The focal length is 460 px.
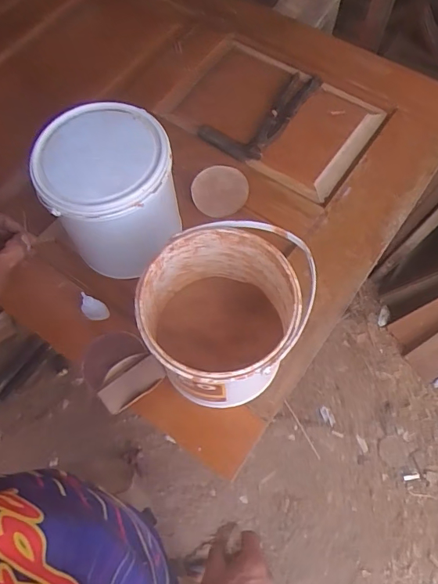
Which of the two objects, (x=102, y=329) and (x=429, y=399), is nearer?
(x=102, y=329)

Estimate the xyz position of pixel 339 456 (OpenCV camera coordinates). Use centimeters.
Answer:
(36.7, 50.0, 139.3)

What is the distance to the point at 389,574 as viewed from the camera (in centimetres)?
127.6

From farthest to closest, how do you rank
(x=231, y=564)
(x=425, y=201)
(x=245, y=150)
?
(x=425, y=201) → (x=245, y=150) → (x=231, y=564)

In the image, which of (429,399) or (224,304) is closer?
(224,304)

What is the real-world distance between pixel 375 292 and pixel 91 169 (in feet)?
3.903

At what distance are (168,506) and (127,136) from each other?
1.098 metres

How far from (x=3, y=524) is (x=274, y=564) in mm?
1191

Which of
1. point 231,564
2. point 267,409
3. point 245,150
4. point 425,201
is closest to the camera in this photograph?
point 231,564

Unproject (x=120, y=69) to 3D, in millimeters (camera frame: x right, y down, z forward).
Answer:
(-222, -504, 1040)

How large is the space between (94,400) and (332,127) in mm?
1100

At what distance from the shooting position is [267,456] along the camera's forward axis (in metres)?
1.396

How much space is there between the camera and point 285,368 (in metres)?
0.658

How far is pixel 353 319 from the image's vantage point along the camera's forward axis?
158.4cm

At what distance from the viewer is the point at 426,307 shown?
1390mm

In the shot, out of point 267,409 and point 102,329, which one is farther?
point 102,329

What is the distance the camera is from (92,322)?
2.419ft

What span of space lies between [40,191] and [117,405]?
296 mm

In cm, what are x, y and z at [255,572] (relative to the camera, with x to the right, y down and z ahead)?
(4.0, 31.1, 50.9)

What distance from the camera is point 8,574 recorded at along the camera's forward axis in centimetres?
26.9

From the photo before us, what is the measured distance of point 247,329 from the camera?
639mm

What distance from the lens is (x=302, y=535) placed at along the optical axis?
1316 mm

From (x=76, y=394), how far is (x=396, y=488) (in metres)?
1.037
